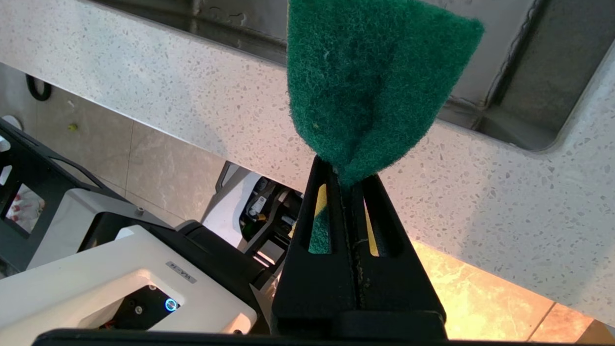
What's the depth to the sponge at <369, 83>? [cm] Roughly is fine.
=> Estimated at 10 cm.
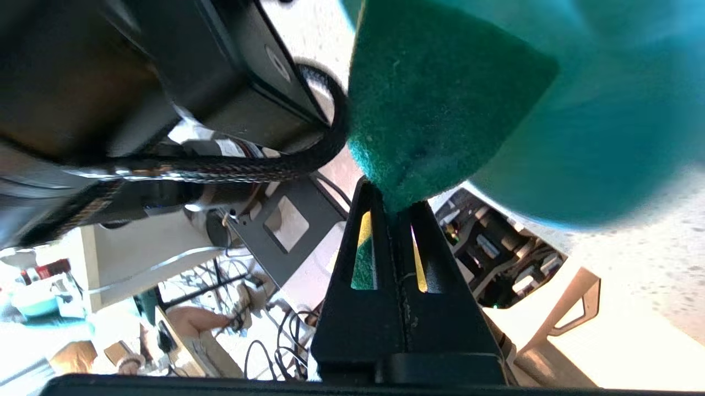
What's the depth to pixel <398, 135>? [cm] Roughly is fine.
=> Estimated at 10 cm.
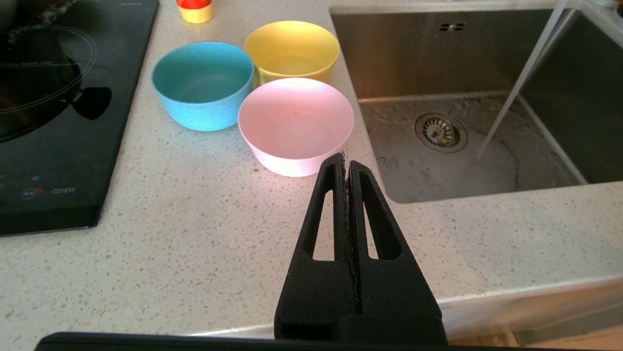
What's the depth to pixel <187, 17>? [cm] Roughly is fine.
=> Estimated at 50 cm.
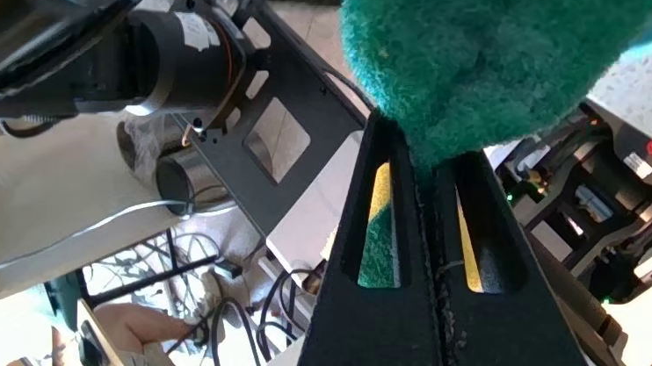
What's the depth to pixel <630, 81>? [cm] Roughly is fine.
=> Estimated at 30 cm.
